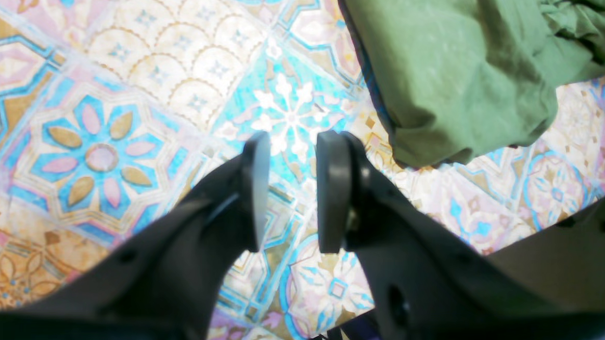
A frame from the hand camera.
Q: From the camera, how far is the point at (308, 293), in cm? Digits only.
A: 20.1
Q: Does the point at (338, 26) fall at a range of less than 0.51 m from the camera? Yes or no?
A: yes
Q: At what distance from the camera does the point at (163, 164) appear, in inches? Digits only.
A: 7.1
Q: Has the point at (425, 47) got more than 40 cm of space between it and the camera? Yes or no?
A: no
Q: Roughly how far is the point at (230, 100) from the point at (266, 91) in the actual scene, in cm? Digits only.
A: 2.6
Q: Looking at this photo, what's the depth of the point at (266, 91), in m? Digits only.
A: 0.205
